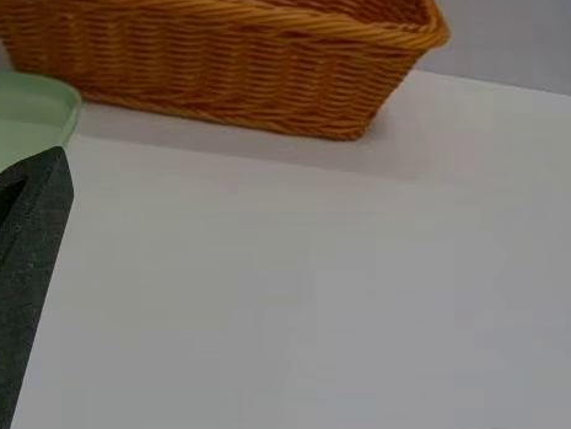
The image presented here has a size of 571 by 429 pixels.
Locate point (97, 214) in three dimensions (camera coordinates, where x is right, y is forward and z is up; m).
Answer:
(-0.091, 0.389, 0.000)

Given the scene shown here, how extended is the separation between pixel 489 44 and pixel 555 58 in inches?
2.22

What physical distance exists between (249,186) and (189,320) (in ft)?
0.402

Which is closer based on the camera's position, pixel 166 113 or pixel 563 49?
pixel 166 113

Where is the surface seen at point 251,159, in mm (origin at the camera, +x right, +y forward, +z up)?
(-20, 464, 32)

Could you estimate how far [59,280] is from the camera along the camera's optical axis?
13.46 inches

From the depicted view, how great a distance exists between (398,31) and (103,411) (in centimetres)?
27.3

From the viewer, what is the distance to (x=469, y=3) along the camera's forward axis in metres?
0.634

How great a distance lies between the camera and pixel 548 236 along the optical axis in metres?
0.445

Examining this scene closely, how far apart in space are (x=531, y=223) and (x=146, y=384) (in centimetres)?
25.6

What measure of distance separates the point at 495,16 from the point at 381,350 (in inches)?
15.57

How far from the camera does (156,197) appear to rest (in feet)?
1.352

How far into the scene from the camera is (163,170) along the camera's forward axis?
0.436 metres

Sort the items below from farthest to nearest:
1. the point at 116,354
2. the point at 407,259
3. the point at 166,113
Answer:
1. the point at 166,113
2. the point at 407,259
3. the point at 116,354

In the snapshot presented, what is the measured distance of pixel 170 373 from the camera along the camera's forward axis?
1.000ft

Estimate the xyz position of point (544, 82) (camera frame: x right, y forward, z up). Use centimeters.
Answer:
(21.8, 66.3, 11.0)

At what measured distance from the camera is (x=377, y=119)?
21.58 inches

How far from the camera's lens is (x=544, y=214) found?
46.8 centimetres

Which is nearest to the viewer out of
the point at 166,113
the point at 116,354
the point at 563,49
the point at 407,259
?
the point at 116,354

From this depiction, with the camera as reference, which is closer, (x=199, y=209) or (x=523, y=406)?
(x=523, y=406)

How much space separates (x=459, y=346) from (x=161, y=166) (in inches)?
7.53

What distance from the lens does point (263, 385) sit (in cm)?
30.7
